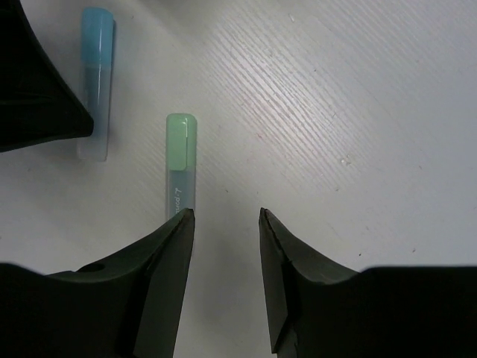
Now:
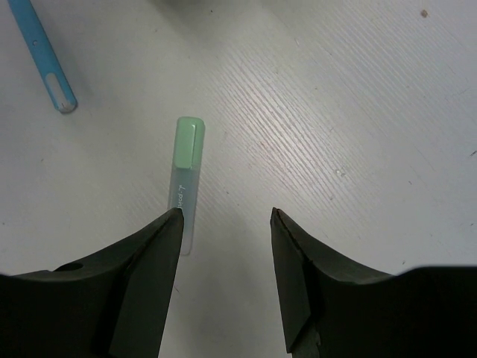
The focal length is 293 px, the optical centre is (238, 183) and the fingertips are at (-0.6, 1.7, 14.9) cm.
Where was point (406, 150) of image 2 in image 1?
[416, 132]
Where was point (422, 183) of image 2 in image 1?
[433, 167]
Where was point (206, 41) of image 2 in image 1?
[190, 25]
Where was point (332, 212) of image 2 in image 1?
[338, 203]
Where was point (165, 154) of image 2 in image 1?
[157, 154]
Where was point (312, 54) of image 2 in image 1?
[309, 30]
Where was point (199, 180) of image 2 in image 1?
[196, 181]
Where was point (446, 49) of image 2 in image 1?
[462, 12]
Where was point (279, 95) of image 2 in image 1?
[275, 81]
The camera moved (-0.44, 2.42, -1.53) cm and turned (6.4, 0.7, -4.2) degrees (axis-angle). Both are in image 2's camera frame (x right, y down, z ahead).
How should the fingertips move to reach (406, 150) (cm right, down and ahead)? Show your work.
Match in image 1: (416, 132)
Lens distortion: small
With the camera's turn undone = (416, 132) rotated by (-6.4, -0.7, 4.2) degrees = (411, 178)
Parallax in y = 178 − 150 = 28 px
Pixels from centre = 178 − 183 = -5 px
Depth = (focal length × move down − pixels from centre × move ahead) / parallax = (293 × 2.42 − (-5) × (-1.53)) / 28 = (709.06 − 7.65) / 28 = 701.41 / 28 = 25.1 cm
Right of the camera ≈ 14.6 cm
Down from the camera ≈ -2.9 cm
From the fingertips = (right, down, depth) − fingertips = (14.6, -2.9, 25.1) − (-0.6, 1.7, 14.9) = (15.2, -4.6, 10.2) cm
Would the fingertips close on that exact spot? no
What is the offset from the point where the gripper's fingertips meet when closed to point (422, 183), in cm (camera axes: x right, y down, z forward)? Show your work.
Match in image 1: (433, 167)
Lens distortion: small
With the camera's turn undone = (433, 167) rotated by (-6.4, -0.7, 4.2) degrees = (428, 214)
Parallax in y = 214 − 183 = 31 px
Pixels from centre = 214 − 183 = 31 px
Depth = (focal length × move down − pixels from centre × move ahead) / parallax = (293 × 2.42 − 31 × (-1.53)) / 31 = (709.06 − (-47.43)) / 31 = 756.49 / 31 = 24.4 cm
Right of the camera ≈ 15.5 cm
Down from the camera ≈ 0.0 cm
From the fingertips = (right, down, depth) − fingertips = (15.5, 0.0, 24.4) − (-0.6, 1.7, 14.9) = (16.1, -1.7, 9.5) cm
Would the fingertips close on that exact spot? no
